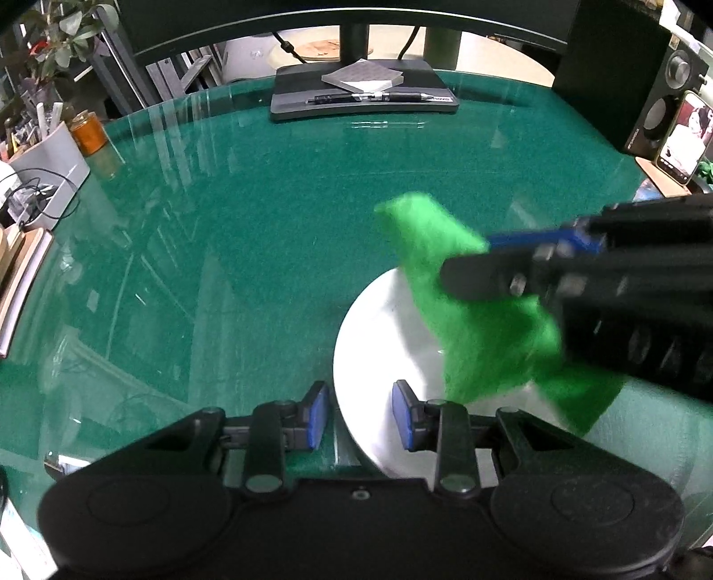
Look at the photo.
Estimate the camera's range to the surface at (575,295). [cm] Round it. 6 centimetres.
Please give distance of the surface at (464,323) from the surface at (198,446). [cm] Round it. 10 centimetres.
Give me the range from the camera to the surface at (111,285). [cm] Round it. 20 centimetres.
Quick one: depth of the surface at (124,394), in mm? 163 millimetres.
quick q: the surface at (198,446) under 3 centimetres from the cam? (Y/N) N.
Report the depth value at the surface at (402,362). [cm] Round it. 15 centimetres.
